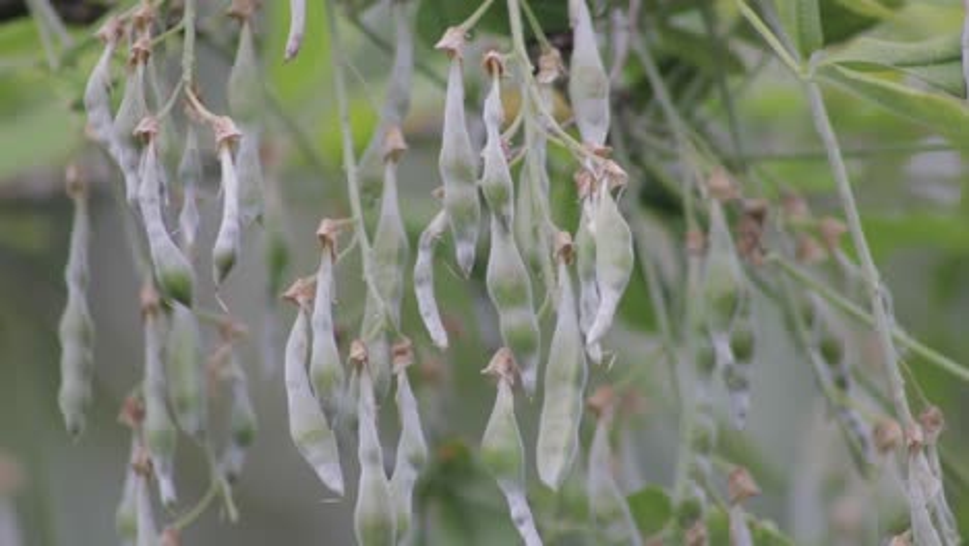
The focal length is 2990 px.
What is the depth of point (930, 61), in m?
0.619
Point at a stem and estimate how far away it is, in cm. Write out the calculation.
Pixel: (864, 255)
Endpoints: (810, 81), (909, 420)
Span in the image = sqrt((909 - 810)^2 + (420 - 81)^2) = 353 px
Real span ≈ 7.2 cm
Depth = focal length * real span / span in the image = 2990 * 7.2 / 353 = 61.0 cm
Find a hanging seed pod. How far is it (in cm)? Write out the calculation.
Pixel: (77, 317)
Endpoints: (73, 435), (75, 170)
Span in the image = sqrt((75 - 73)^2 + (435 - 170)^2) = 265 px
Real span ≈ 6.0 cm
Depth = focal length * real span / span in the image = 2990 * 6.0 / 265 = 67.7 cm
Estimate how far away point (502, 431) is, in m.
0.585
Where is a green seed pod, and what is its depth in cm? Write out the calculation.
Pixel: (562, 391)
Endpoints: (555, 489), (570, 251)
Span in the image = sqrt((570 - 555)^2 + (489 - 251)^2) = 238 px
Real span ≈ 4.6 cm
Depth = focal length * real span / span in the image = 2990 * 4.6 / 238 = 57.8 cm
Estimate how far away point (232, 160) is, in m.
0.598
